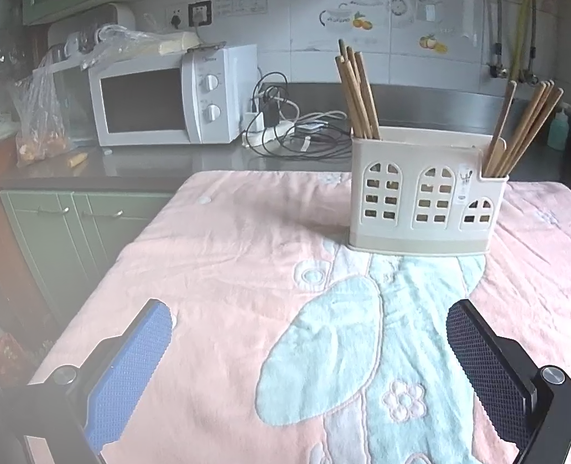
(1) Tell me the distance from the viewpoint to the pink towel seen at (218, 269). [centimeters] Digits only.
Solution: 39.7
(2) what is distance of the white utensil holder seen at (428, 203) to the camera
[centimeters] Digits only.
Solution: 36.8
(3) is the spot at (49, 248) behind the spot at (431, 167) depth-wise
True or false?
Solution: true
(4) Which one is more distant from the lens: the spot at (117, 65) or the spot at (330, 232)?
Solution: spot at (117, 65)
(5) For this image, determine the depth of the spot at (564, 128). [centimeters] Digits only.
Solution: 79.6
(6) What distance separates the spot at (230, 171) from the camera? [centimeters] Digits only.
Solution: 71.7
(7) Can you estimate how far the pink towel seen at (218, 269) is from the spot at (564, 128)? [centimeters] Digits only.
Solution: 112.2
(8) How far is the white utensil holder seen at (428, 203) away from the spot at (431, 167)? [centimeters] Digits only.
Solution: 4.5
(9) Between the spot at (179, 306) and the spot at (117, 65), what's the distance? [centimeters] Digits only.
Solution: 75.2
